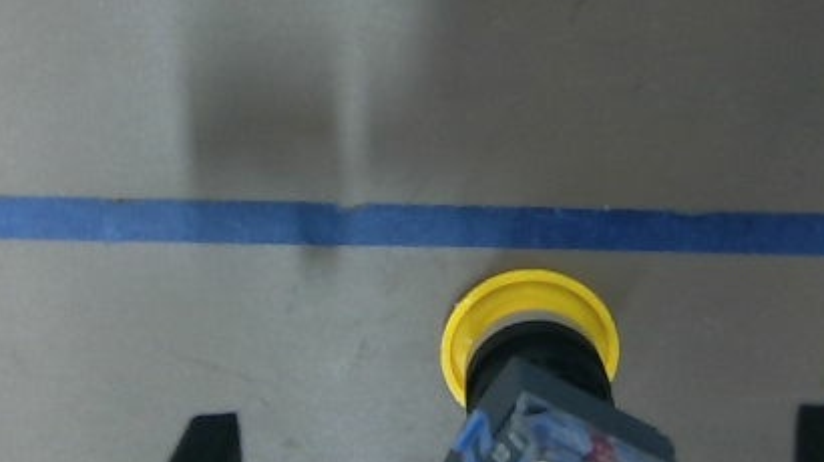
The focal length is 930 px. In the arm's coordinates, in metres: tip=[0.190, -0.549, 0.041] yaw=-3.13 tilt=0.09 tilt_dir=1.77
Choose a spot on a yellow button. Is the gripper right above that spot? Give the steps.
Yellow button: at (547, 416)
Spot straight below the gripper: (511, 430)
Offset right in the picture ≈ 0.005 m
Offset up in the picture ≈ 0.008 m
Picture right, in the arm's axes = (cos(yaw), sin(yaw)) = (cos(-3.13), sin(-3.13)) = (-1.000, -0.012)
Picture up, in the arm's axes = (-sin(yaw), cos(yaw)) = (0.012, -1.000)
Move = offset right × picture right + offset up × picture up = 0.005 × (-1.000, -0.012) + 0.008 × (0.012, -1.000) = (-0.005, -0.008) m
Goal = tip + move = (0.190, -0.549) + (-0.005, -0.008) = (0.185, -0.557) m
Length of the move = √((-0.005)² + (-0.008)²) = 0.009 m
Lined up (within 0.02 m)? 0.009 < 0.02, so yes
